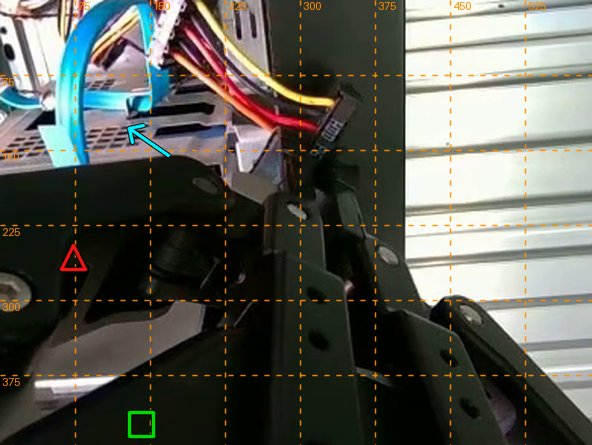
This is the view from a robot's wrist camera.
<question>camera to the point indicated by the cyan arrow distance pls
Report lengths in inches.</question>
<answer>approx. 9.6 inches</answer>
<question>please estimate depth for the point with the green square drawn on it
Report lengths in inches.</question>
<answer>approx. 2.6 inches</answer>
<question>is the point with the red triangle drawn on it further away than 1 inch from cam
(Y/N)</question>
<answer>Y</answer>
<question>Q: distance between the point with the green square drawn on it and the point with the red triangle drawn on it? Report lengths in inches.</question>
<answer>approx. 1.2 inches</answer>
